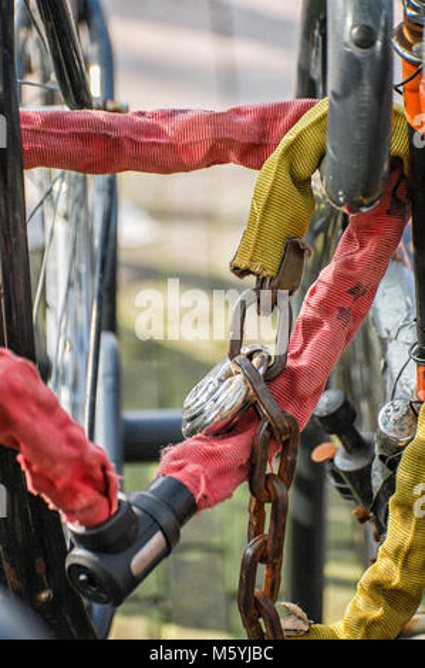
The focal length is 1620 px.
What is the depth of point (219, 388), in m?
0.87
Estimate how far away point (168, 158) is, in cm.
97.3
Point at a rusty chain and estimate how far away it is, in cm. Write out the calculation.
Location: (266, 483)
Opposite edges: (263, 282), (263, 637)
Size in pixels = 637 - 282 = 355 px
Physical size ≈ 18.8 cm
Distance from the camera = focal length · physical size / size in pixels = 1620 · 18.8 / 355 = 85.8 cm
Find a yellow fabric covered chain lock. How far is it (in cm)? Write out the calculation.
Location: (293, 191)
Opposite edges: (232, 270), (395, 104)
Size in pixels = √((395 - 232)² + (270 - 104)²) = 233 px
Physical size ≈ 13.1 cm
Distance from the camera = focal length · physical size / size in pixels = 1620 · 13.1 / 233 = 91.1 cm
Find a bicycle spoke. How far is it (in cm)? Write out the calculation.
Location: (46, 253)
Opposite edges: (34, 324), (63, 172)
Size in pixels = √((63 - 34)² + (324 - 172)²) = 155 px
Physical size ≈ 11.3 cm
Distance from the camera = focal length · physical size / size in pixels = 1620 · 11.3 / 155 = 118.1 cm
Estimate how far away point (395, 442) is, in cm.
100.0
